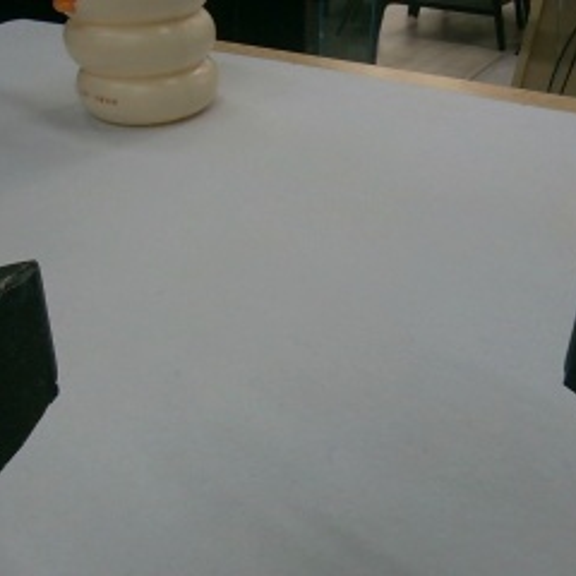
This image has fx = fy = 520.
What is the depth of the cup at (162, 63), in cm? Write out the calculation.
Physical size ≈ 9.3 cm
Edges: (75, 63), (214, 63)
Apparent size = 214 - 75 = 139 px
Depth = focal length * physical size / apparent size = 520 * 9.3 / 139 = 34.8 cm
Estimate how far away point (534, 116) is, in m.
0.36
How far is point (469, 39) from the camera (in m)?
3.23
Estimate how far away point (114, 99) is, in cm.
34.6
